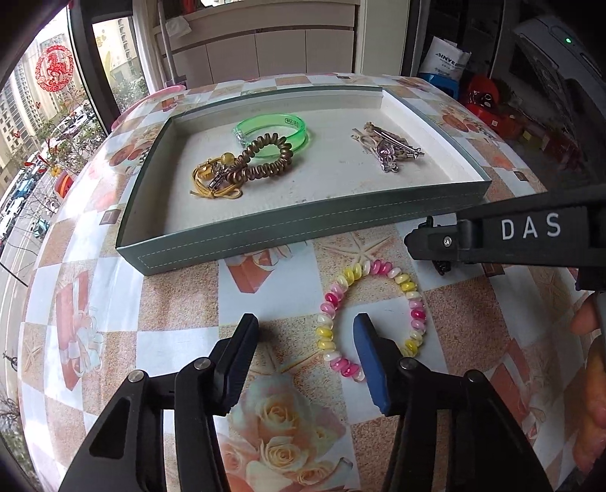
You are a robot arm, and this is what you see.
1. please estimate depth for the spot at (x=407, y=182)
7.2 inches
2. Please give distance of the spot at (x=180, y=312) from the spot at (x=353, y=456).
5.2 inches
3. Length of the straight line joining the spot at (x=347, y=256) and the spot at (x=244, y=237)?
2.6 inches
